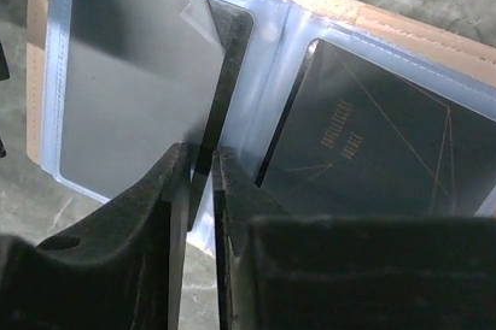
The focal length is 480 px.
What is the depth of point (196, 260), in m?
0.182
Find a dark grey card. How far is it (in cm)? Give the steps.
Location: (368, 143)
Edge pixels: (284, 114), (479, 207)
Size in pixels = sqrt((479 - 284)^2 + (207 - 114)^2) = 216 px
True size ≈ 5.3 cm
Distance = focal length * true size / size in pixels = 480 * 5.3 / 216 = 11.8 cm
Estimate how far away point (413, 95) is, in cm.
11.2
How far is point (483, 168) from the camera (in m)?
0.110
